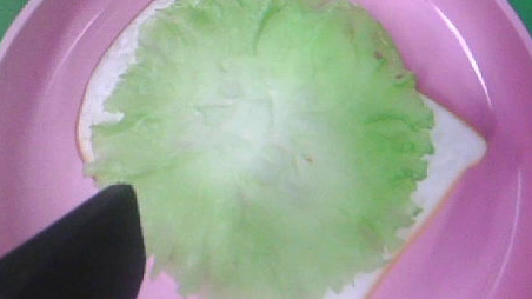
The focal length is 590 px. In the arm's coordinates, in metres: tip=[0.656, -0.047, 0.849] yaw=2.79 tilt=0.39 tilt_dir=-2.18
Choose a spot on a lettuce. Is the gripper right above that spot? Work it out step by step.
Lettuce: pixel (265, 155)
Where the gripper would land: (321, 153)
Gap right in the picture ≈ -0.020 m
Gap up in the picture ≈ -0.001 m
Picture right, in the arm's axes = (cos(yaw), sin(yaw)) = (cos(2.79), sin(2.79)) = (-0.939, 0.344)
Picture up, in the arm's axes = (-sin(yaw), cos(yaw)) = (-0.344, -0.939)
Move = gap right * picture right + gap up * picture up = -0.020 * (-0.939, 0.344) + (-0.001) * (-0.344, -0.939) = (0.019, -0.006) m
Goal = tip + move = (0.656, -0.047) + (0.019, -0.006) = (0.675, -0.053) m
Distance to move = sqrt(0.019^2 + (-0.006)^2) = 0.01992 m
Lined up (within 0.02 m)? 0.01992 < 0.02, so yes
